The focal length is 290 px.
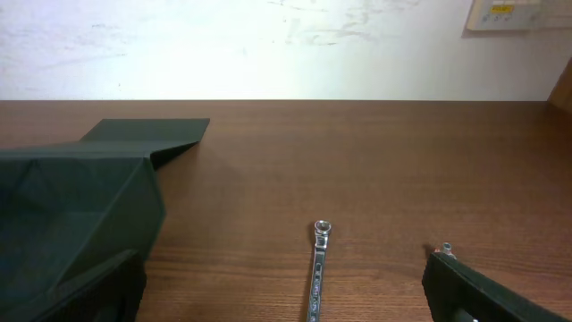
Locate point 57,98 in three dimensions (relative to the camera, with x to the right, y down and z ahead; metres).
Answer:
(-0.487, -0.132, 0.619)

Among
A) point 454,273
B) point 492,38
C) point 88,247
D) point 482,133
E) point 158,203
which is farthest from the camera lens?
point 492,38

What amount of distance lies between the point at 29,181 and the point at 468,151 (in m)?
0.587

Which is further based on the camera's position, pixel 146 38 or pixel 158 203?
pixel 146 38

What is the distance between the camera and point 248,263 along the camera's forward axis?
287mm

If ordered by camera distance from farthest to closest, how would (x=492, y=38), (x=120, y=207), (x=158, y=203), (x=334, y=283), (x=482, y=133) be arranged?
(x=492, y=38), (x=482, y=133), (x=158, y=203), (x=334, y=283), (x=120, y=207)

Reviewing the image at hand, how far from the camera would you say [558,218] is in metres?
0.335

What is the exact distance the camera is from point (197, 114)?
0.568m

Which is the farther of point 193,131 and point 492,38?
point 492,38

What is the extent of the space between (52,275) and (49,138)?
321 mm

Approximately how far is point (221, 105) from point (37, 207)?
1.158 feet

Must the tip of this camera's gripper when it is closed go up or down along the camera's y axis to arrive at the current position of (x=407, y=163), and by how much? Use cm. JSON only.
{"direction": "up", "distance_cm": 3.0}

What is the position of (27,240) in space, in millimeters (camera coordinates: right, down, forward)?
(-274, 86, 307)

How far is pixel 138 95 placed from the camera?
2.022 feet

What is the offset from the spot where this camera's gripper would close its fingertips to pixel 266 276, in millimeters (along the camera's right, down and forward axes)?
(-16, 76, 180)

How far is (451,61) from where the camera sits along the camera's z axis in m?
0.568

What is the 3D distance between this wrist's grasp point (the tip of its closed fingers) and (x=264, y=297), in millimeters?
186

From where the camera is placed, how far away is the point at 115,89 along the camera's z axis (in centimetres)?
61.0

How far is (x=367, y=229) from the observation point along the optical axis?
1.057 feet

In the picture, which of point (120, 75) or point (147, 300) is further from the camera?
point (120, 75)

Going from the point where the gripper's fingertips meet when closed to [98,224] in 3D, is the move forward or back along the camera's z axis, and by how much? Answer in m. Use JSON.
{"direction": "forward", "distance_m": 0.117}

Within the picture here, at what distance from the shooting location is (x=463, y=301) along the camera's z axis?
0.075 metres

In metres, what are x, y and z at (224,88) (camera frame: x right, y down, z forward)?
(-0.123, -0.149, 0.609)

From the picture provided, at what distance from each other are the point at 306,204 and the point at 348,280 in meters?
0.109

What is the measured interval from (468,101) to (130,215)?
66.5 centimetres

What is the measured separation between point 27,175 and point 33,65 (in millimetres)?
413

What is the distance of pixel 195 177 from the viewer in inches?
15.82
